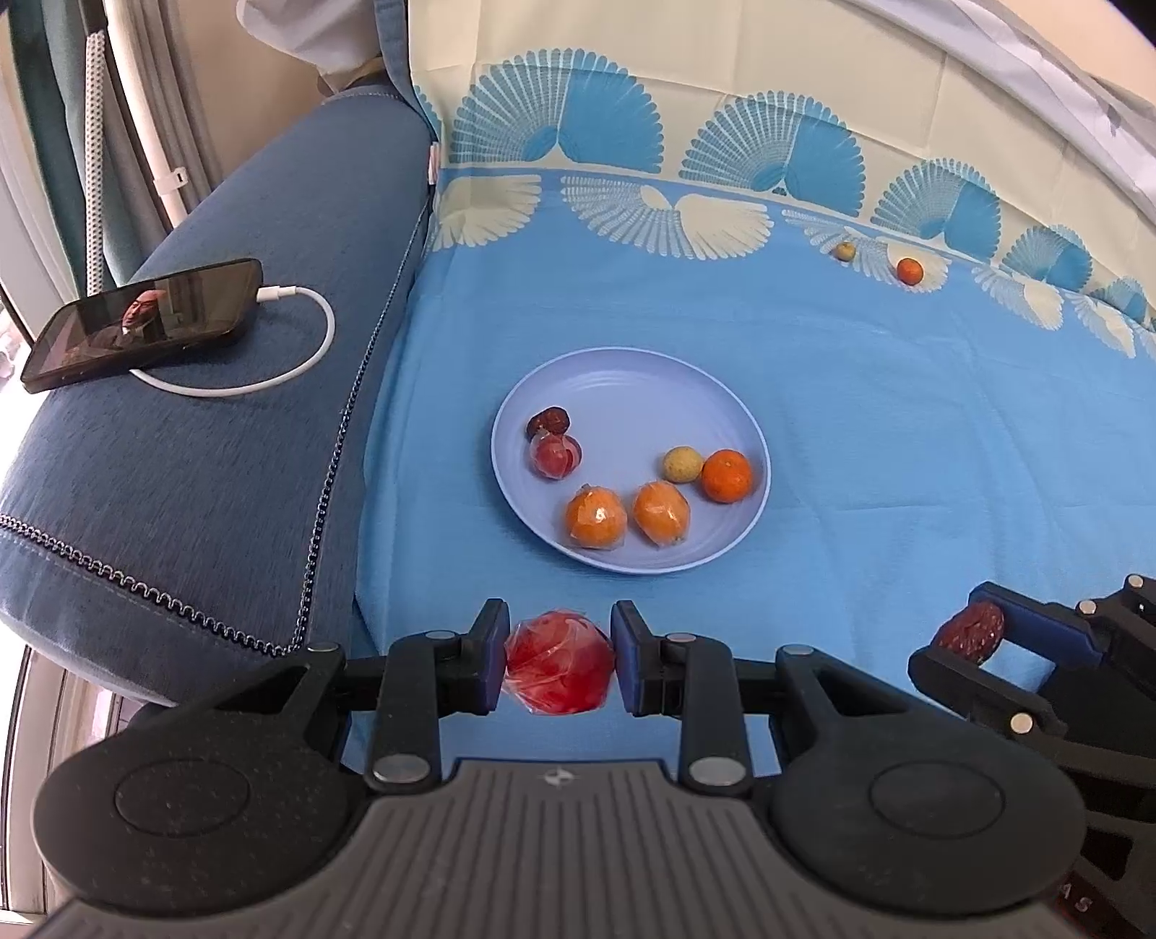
Q1. Assuming identical actual sizes, which would cover fewer pixels: the phone or the small yellow-green fruit seen at (680, 464)?
A1. The small yellow-green fruit.

Q2. If I put my fingers on the right side of the phone, from the camera's view, are they between the phone and the red fruit seen at (973, 633)?
A2. Yes.

Q3. Which side of centre, right or left, is the only one the phone is present in?
A3. Left.

Q4. If the image were rotated by two quarter turns, would the red fruit seen at (973, 633) sit on the right or left?
A4. Left.

Q5. With fake shallow focus locked on the nearest part of the scene, which of the red fruit seen at (973, 633) or the small yellow-green fruit seen at (680, 464) would look crisper?
A5. The red fruit.

